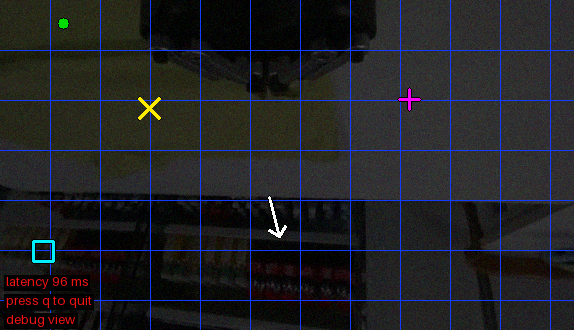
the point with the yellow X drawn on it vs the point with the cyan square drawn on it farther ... point with the cyan square drawn on it
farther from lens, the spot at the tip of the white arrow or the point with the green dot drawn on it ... spot at the tip of the white arrow
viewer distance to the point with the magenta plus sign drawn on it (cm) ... 29
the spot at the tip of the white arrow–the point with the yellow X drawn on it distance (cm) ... 99
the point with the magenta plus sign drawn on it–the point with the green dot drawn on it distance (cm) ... 32
